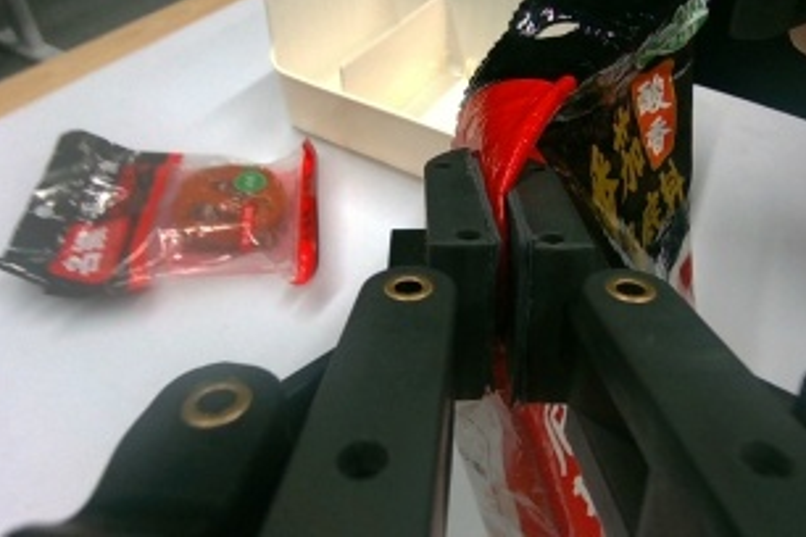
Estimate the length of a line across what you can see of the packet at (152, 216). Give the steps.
Physical size ≈ 15.0 cm
Opposite edges: (24, 210), (314, 224)
Apparent size = √((314 - 24)² + (224 - 210)²) = 290 px
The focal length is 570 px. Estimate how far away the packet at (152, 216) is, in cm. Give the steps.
Depth = focal length × physical size / apparent size = 570 × 15.0 / 290 = 29.5 cm
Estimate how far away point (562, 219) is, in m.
0.086
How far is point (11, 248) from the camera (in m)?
0.275
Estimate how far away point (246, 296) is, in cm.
29.1
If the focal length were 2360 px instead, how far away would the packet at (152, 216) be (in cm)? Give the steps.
Depth = focal length × physical size / apparent size = 2360 × 15.0 / 290 = 122.1 cm
